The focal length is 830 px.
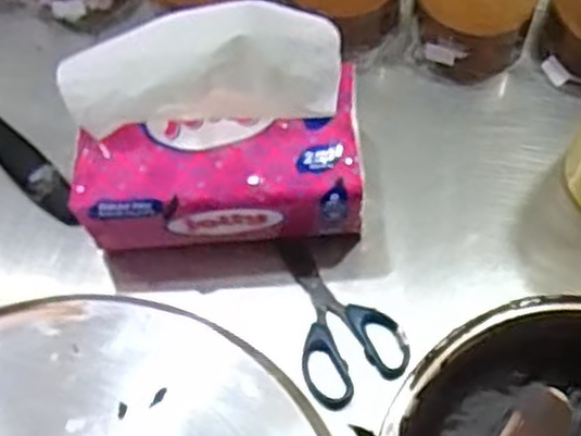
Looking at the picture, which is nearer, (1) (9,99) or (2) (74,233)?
(2) (74,233)

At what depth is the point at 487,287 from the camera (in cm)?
58.7

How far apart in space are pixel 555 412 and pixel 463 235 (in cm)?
21.0

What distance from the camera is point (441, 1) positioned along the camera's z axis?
63.8 centimetres

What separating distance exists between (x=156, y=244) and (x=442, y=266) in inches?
7.98

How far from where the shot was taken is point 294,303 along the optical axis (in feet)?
1.96

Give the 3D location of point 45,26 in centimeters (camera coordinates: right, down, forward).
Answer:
(-19.5, -15.3, 71.6)

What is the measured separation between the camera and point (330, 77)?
53.3 centimetres

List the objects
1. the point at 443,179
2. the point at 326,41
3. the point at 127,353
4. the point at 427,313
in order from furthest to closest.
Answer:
1. the point at 443,179
2. the point at 427,313
3. the point at 326,41
4. the point at 127,353

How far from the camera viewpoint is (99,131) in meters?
0.55

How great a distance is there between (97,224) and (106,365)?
13.4cm

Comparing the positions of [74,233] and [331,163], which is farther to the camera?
[74,233]

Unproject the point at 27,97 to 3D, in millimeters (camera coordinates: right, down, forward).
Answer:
(-207, -95, 704)

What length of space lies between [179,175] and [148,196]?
2.4cm

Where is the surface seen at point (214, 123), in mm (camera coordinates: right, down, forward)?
(-47, -60, 545)

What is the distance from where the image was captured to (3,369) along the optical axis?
17.78 inches

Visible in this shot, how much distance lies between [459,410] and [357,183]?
0.16m

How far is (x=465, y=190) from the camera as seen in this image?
63.3 cm

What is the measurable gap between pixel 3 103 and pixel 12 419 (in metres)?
0.33

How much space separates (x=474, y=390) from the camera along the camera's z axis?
20.53 inches

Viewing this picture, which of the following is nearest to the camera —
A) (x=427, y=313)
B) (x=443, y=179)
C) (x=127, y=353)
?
(x=127, y=353)

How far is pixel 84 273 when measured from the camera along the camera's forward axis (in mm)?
616

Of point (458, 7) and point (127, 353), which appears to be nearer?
point (127, 353)
